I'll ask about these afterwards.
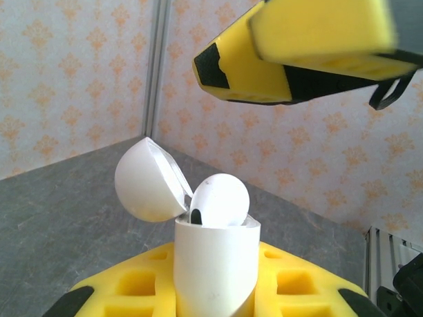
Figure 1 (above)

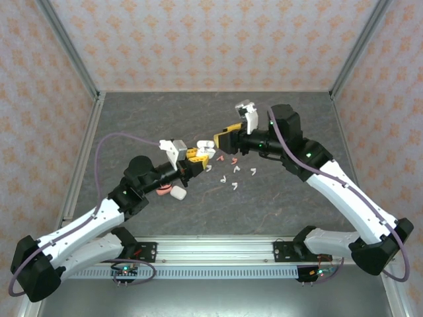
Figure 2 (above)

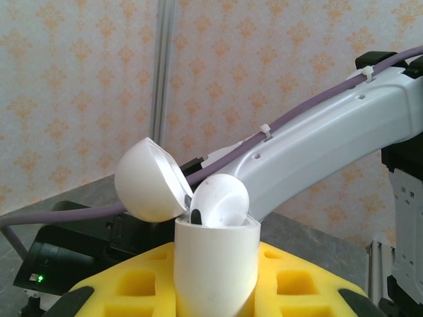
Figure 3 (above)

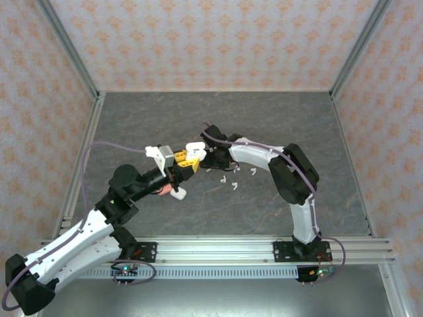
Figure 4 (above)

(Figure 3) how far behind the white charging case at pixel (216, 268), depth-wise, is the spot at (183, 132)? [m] 0.862 m
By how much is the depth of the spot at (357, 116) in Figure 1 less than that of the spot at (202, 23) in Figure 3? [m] 0.161 m
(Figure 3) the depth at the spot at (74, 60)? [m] 0.646 m
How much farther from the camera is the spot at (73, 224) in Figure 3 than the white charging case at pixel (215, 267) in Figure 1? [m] 0.145 m
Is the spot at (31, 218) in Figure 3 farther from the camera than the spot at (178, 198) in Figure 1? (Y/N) Y
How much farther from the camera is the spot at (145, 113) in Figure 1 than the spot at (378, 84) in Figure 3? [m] 0.697 m
